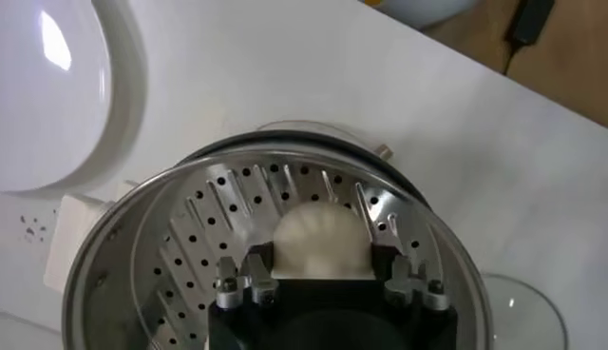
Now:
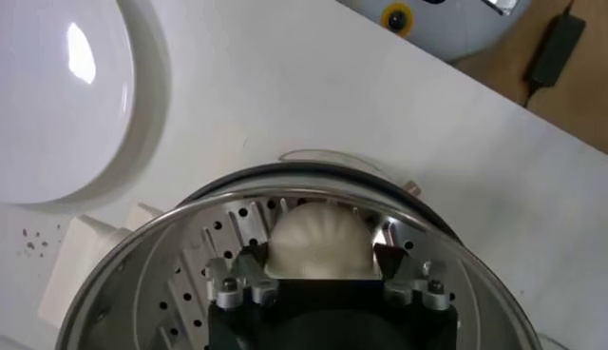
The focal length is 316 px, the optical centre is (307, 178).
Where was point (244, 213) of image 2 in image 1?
[222, 182]
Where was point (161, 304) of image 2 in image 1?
[156, 270]
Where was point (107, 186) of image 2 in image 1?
[97, 170]
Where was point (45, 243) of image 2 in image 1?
[43, 228]
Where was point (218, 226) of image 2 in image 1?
[200, 195]
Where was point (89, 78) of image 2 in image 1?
[66, 65]
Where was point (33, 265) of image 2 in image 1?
[35, 249]
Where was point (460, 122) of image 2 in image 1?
[427, 85]
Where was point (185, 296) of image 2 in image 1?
[176, 261]
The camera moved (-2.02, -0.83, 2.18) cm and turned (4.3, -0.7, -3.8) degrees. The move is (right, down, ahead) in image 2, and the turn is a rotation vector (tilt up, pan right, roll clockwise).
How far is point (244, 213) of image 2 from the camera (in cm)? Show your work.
In image 1: (222, 182)
Lens distortion: small
Without the rotation = (222, 182) rotated by (-4.3, 0.7, 3.8) degrees = (225, 200)
Disparity in x = 225 - 244 = -19 px
Pixels from centre = 225 - 307 = -82 px
Depth = (focal length * move right - pixels from centre * move ahead) / disparity = (316 * (-2.02) - (-82) * 2.18) / (-19) = (-638.32 - (-178.76)) / (-19) = -459.56 / (-19) = 24.2 cm
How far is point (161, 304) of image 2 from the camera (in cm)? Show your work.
In image 1: (156, 270)
Lens distortion: small
Without the rotation = (156, 270) rotated by (-4.3, 0.7, 3.8) degrees = (151, 285)
Disparity in y = 285 - 304 = -19 px
Pixels from centre = 285 - 178 = 107 px
Depth = (focal length * move down - pixels from centre * move ahead) / disparity = (316 * (-0.83) - 107 * 2.18) / (-19) = (-262.28 - 233.26) / (-19) = -495.54 / (-19) = 26.1 cm
